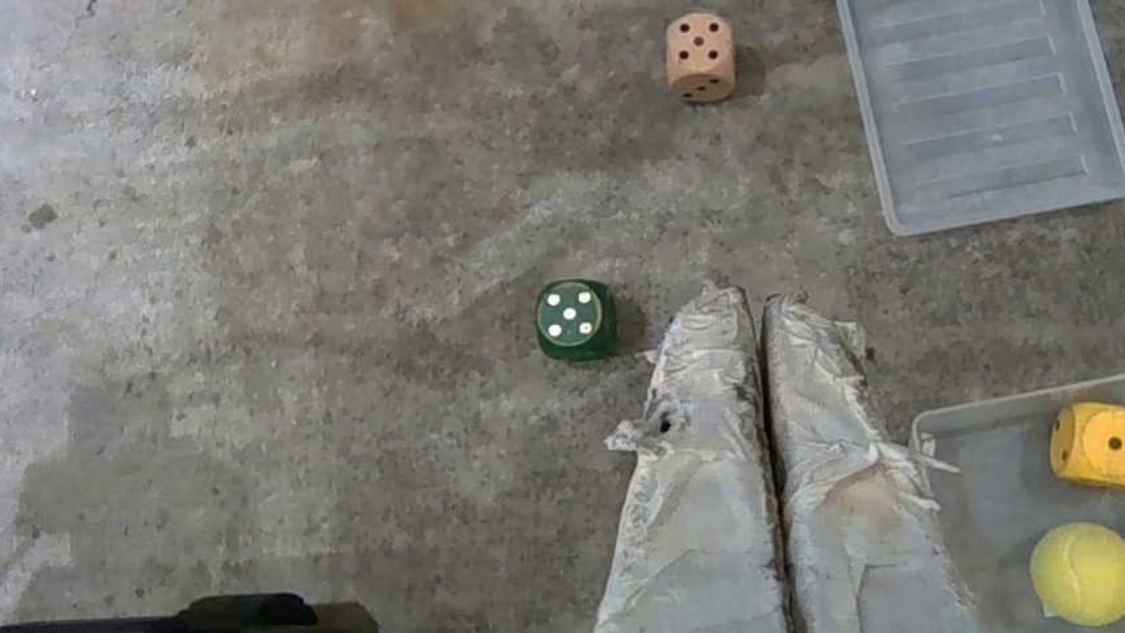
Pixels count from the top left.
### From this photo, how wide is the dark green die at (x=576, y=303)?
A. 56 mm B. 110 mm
A

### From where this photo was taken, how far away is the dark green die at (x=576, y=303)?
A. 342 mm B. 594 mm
B

